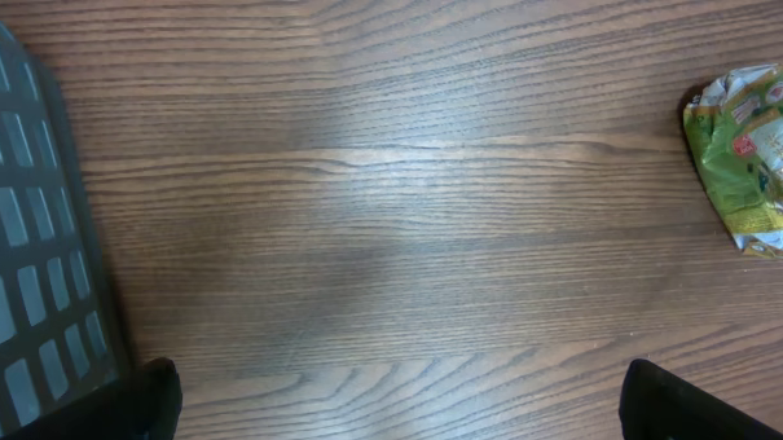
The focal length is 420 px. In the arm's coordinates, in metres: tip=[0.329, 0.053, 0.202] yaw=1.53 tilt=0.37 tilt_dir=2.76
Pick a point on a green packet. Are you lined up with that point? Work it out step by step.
Green packet: at (744, 122)
Where the gripper would land: (355, 248)
Error right in the picture ≈ 0.266 m
Error up in the picture ≈ 0.091 m
Picture right, in the arm's axes = (cos(yaw), sin(yaw)) = (cos(1.53), sin(1.53)) = (0.041, 0.999)
Picture up, in the arm's axes = (-sin(yaw), cos(yaw)) = (-0.999, 0.041)
Move = error right · picture right + error up · picture up = 0.266 · (0.041, 0.999) + 0.091 · (-0.999, 0.041) = (-0.080, 0.269) m
Target = tip + move = (0.329, 0.053) + (-0.080, 0.269) = (0.249, 0.322) m
Length of the move = √((-0.080)² + 0.269²) = 0.281 m
Lined up (within 0.02 m)? 0.281 ≥ 0.02, so no
